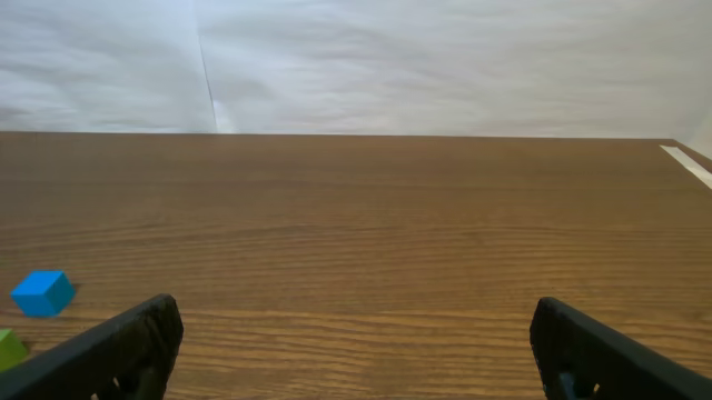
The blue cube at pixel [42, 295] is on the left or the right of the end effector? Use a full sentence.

For alignment with the blue cube at pixel [42, 295], the direction of travel is left.

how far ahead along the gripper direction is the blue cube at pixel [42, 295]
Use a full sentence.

The approach-axis offset between the TCP and the blue cube at pixel [42, 295] is 145 mm.

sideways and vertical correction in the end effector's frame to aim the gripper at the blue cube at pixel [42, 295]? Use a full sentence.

The alignment correction needed for the blue cube at pixel [42, 295] in the tool frame is 255 mm left and 130 mm down.

